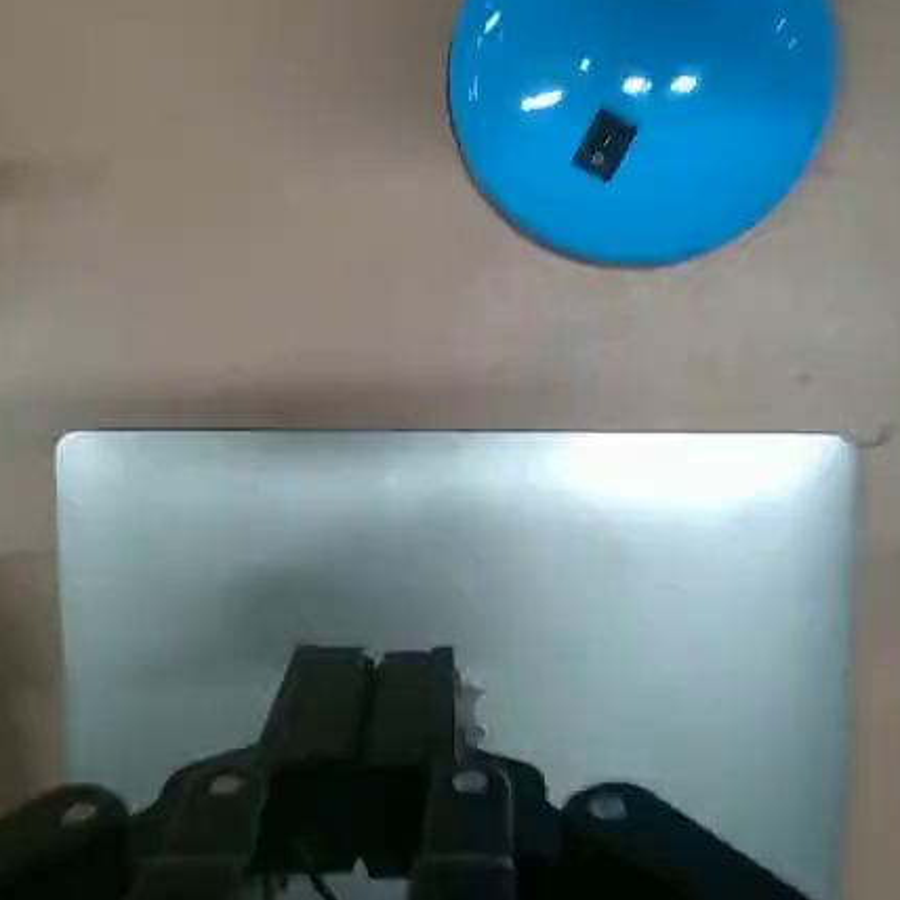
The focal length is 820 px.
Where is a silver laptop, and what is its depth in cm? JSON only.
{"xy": [640, 591], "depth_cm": 31.1}
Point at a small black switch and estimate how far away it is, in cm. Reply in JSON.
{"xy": [608, 139], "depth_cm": 27.0}
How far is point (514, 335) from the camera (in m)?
0.313
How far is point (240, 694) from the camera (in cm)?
32.3
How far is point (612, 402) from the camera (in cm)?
31.2
